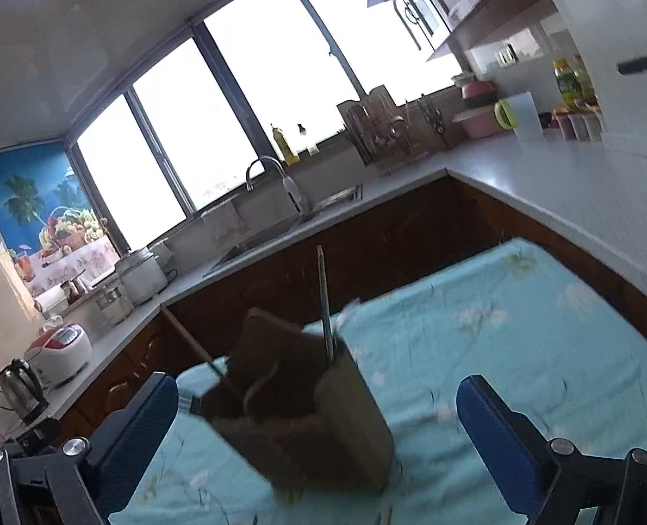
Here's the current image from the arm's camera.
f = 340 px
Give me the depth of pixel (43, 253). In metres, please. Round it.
1.52

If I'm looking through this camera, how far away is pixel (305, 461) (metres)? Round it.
0.26

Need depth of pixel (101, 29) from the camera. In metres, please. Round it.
1.18

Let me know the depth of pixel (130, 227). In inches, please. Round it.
86

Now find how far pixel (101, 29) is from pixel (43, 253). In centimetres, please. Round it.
137

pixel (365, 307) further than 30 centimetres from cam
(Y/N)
Y

